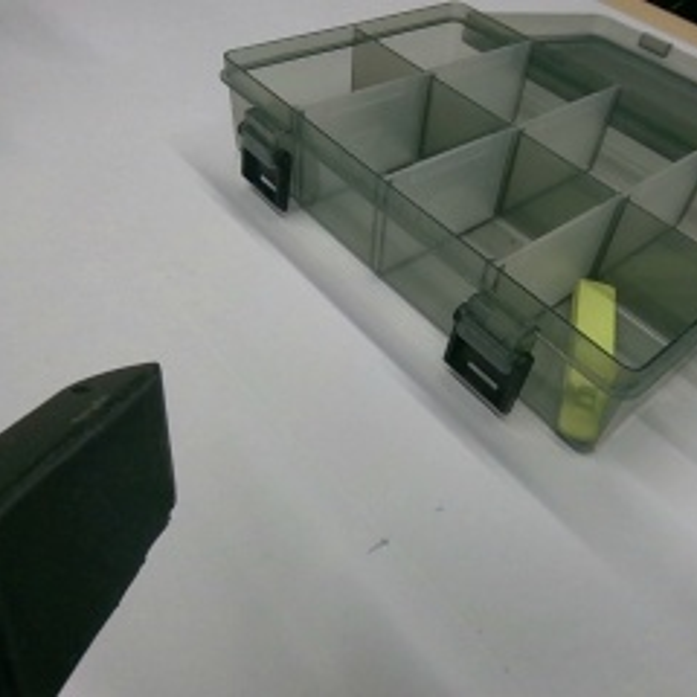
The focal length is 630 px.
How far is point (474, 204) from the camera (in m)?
0.240
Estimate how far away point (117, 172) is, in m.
0.250
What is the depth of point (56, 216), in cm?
22.9
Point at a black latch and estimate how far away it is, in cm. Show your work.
Position in the image: (489, 361)
Opposite edges: (454, 329), (527, 377)
Size in the image = sqrt((527 - 454)**2 + (377 - 329)**2) = 87 px
True size ~ 2.5 cm
Distance = focal length * true size / size in the image = 630 * 2.5 / 87 = 18.1 cm
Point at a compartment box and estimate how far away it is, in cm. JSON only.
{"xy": [585, 193], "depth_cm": 21.8}
